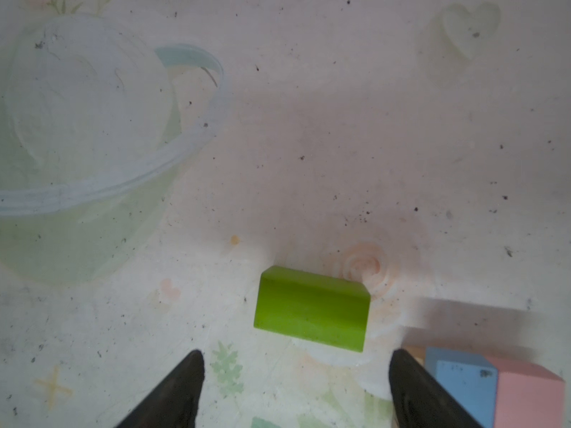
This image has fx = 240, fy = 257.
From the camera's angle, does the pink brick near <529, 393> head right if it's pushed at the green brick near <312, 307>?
no
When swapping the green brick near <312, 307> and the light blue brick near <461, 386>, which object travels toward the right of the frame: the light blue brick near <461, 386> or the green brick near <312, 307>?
the green brick
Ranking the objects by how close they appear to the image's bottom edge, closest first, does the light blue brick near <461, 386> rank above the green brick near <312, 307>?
yes
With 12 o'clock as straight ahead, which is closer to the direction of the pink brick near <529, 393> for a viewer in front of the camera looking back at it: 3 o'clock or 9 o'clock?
9 o'clock
